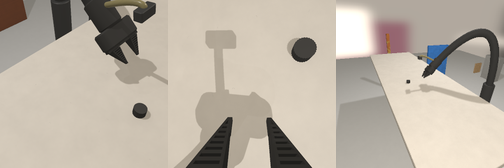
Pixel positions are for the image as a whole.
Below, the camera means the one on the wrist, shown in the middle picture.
Q: Tell me how far into the scene the spot at pixel (293,16) sits, measured from the camera. Use cm. Roughly is fine.
A: The camera is 21 centimeters from the spot at pixel (293,16).
Q: Tell me how far into the scene the cap @ (304,49) sits, measured from the camera. Use cm. Roughly is fine.
A: The camera is 18 centimeters from the cap @ (304,49).
Q: Tell me how far into the scene the spot at pixel (315,103) sits, measured from the camera. Use cm. Roughly is fine.
A: The camera is 19 centimeters from the spot at pixel (315,103).
Q: Tell me how far into the scene the spot at pixel (300,118) sits, measured from the camera. Use cm. Roughly is fine.
A: The camera is 19 centimeters from the spot at pixel (300,118).
Q: Tell me how far into the scene the spot at pixel (305,36) sits, measured from the camera. Use cm. Roughly is fine.
A: The camera is 21 centimeters from the spot at pixel (305,36).
Q: Tell me how far into the scene the spot at pixel (325,9) sits, measured from the camera. Use cm. Roughly is fine.
A: The camera is 21 centimeters from the spot at pixel (325,9).
